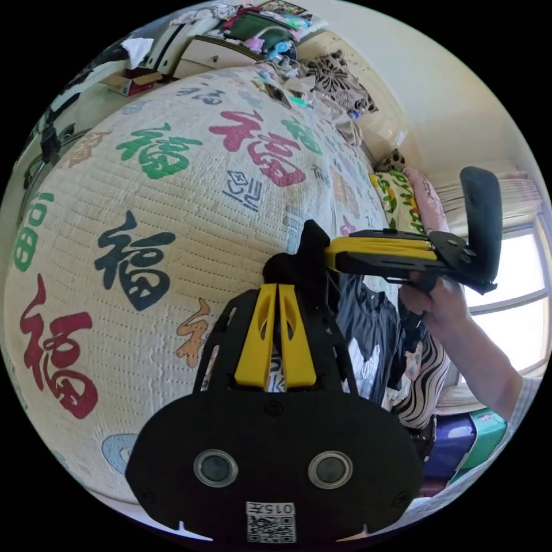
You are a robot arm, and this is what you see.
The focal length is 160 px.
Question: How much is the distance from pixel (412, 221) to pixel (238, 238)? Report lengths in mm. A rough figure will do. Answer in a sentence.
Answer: In the real scene, pixel (412, 221) and pixel (238, 238) are separated by 1424 millimeters, point to point.

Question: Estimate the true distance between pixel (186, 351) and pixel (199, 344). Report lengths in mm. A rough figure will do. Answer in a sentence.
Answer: The real-world distance between pixel (186, 351) and pixel (199, 344) is approximately 15 millimeters.

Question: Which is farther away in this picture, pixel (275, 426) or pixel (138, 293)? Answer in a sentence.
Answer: Out of pixel (275, 426) and pixel (138, 293), the one further from the camera is pixel (138, 293).

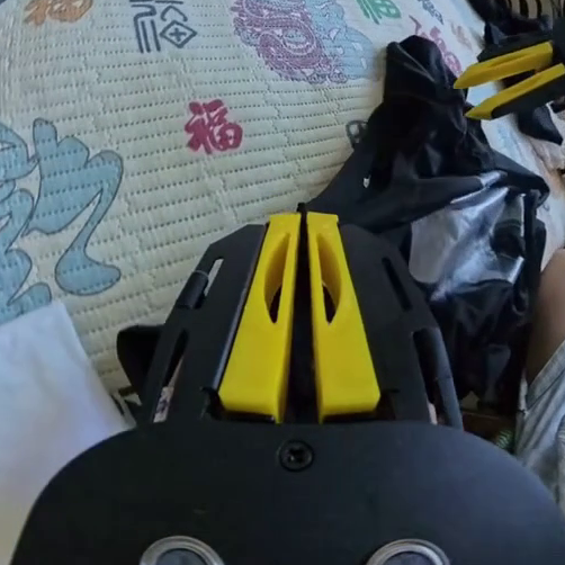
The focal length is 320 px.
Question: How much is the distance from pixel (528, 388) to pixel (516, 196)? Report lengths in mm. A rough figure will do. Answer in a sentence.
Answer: In the real scene, pixel (528, 388) and pixel (516, 196) are separated by 344 millimeters, point to point.

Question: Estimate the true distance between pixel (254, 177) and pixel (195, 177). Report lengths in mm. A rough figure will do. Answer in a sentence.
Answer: The real-world distance between pixel (254, 177) and pixel (195, 177) is approximately 52 millimeters.

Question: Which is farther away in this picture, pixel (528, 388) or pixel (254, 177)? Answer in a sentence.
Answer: Out of pixel (528, 388) and pixel (254, 177), the one further from the camera is pixel (528, 388).

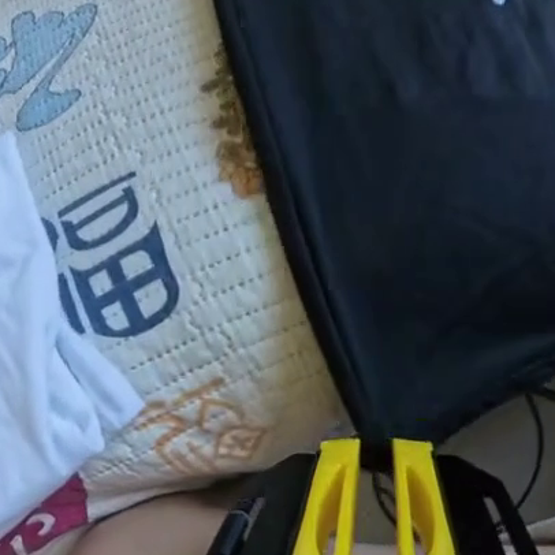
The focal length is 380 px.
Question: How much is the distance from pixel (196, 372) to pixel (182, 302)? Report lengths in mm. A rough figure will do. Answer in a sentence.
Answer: In the real scene, pixel (196, 372) and pixel (182, 302) are separated by 36 millimeters, point to point.

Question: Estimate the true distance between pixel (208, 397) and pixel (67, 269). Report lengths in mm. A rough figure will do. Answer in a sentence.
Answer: The real-world distance between pixel (208, 397) and pixel (67, 269) is approximately 107 millimeters.

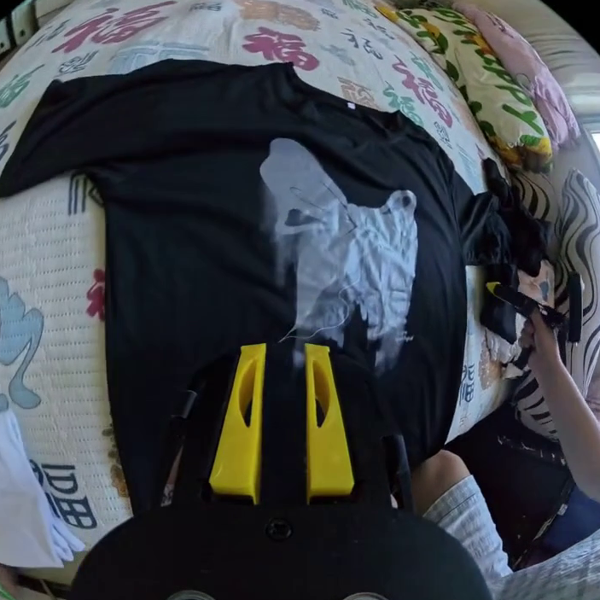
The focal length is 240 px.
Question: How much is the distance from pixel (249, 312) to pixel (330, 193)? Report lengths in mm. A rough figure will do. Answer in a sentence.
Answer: In the real scene, pixel (249, 312) and pixel (330, 193) are separated by 187 millimeters, point to point.

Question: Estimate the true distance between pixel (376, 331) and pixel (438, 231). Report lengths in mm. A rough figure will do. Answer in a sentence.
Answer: The real-world distance between pixel (376, 331) and pixel (438, 231) is approximately 235 millimeters.

